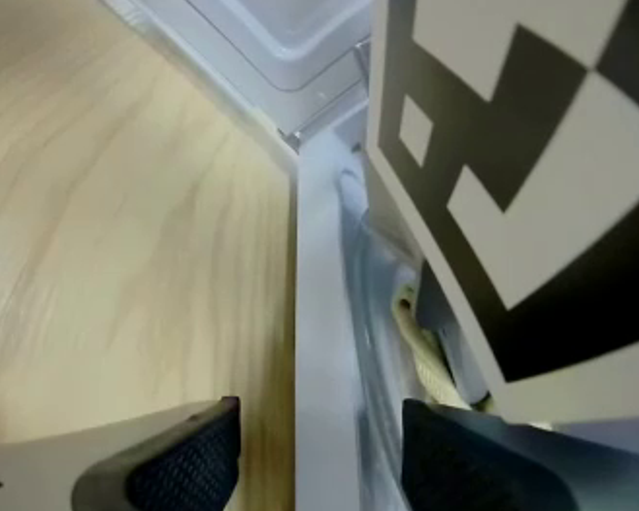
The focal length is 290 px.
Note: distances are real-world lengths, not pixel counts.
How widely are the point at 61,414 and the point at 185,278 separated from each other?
7.1 cm

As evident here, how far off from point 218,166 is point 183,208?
0.046 m

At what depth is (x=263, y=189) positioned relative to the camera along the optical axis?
196 mm

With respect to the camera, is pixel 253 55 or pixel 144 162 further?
pixel 253 55

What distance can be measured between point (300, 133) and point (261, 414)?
0.645 feet

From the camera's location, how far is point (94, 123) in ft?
0.344

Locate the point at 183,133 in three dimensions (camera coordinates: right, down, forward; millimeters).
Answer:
(-77, -70, 151)

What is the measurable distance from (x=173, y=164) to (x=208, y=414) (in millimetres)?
123

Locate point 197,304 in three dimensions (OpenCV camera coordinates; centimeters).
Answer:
(-5.3, 2.1, 12.0)

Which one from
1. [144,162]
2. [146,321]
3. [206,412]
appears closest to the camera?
[206,412]

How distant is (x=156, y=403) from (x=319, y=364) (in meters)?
0.065

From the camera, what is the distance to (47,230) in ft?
0.256

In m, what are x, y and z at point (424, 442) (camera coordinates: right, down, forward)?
(0.026, 0.045, 0.063)

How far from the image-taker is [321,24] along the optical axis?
0.532ft

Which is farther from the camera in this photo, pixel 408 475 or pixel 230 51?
pixel 230 51

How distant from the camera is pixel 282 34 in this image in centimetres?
16.3

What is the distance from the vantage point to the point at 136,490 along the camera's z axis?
0.036 m

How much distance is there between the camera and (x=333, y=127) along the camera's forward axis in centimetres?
19.9

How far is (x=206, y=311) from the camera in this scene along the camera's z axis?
12.3 centimetres

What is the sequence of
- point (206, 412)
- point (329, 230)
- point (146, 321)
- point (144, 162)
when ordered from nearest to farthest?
point (206, 412) → point (146, 321) → point (144, 162) → point (329, 230)

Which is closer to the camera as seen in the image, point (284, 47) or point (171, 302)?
point (171, 302)

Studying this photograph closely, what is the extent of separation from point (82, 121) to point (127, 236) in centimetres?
5.8

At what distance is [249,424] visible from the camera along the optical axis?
11.6 cm
